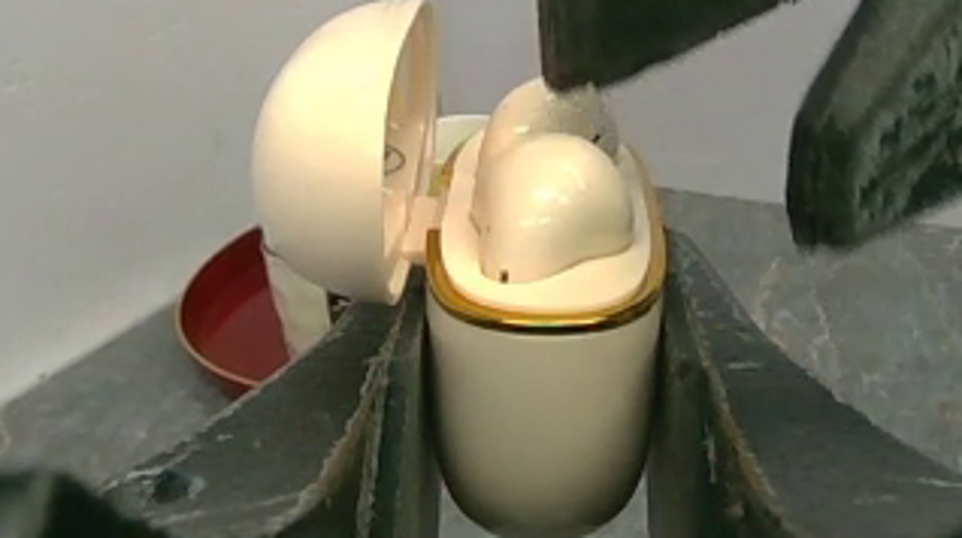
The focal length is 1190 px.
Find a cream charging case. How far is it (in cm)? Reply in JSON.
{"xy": [539, 355], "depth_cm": 11.3}
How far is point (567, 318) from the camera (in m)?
0.112
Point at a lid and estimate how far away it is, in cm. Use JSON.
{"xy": [346, 128], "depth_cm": 11.9}
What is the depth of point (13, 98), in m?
0.747
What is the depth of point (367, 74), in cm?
12.3
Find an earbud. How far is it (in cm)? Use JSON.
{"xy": [555, 200], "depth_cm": 11.6}
